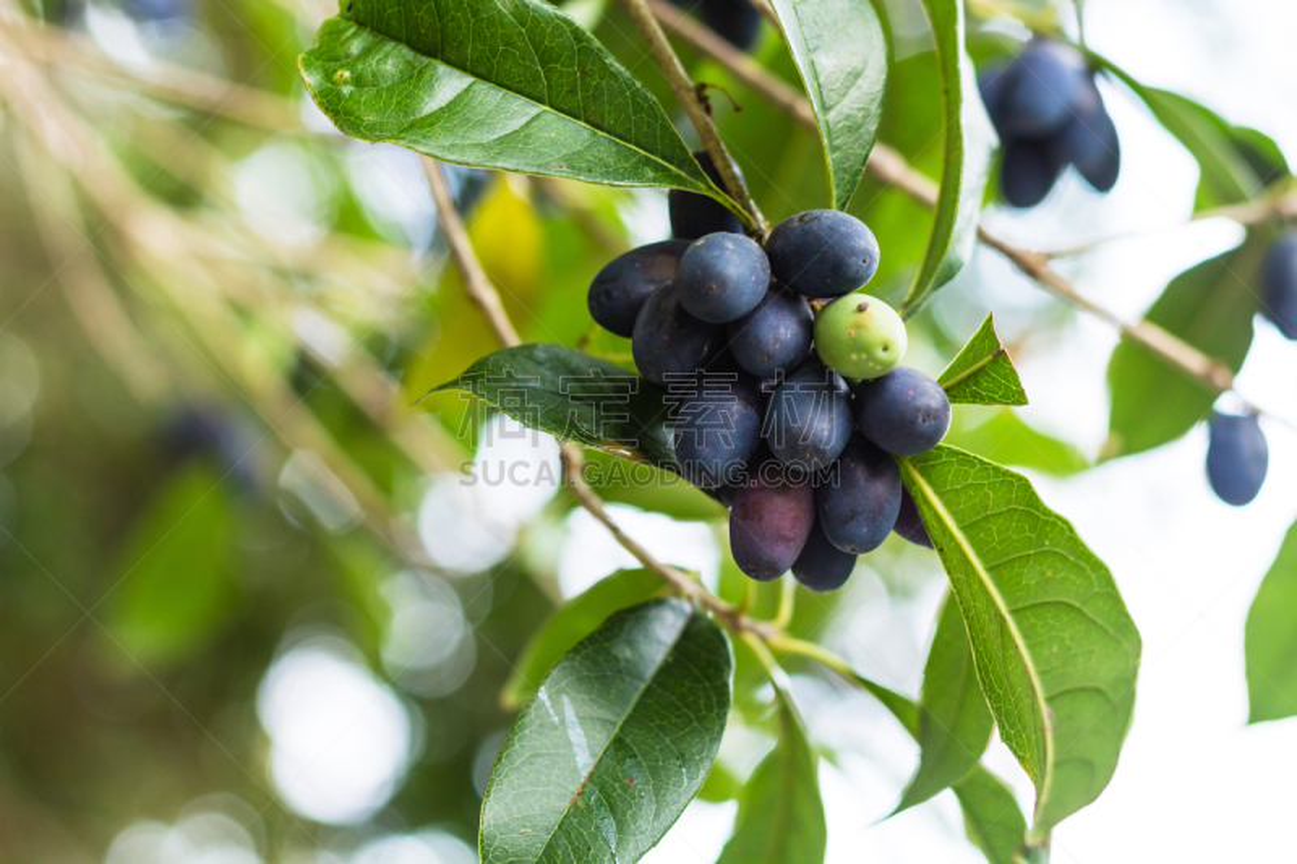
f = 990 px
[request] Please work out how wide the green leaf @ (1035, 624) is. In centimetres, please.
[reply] 2.6
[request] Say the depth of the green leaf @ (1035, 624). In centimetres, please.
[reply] 16.6
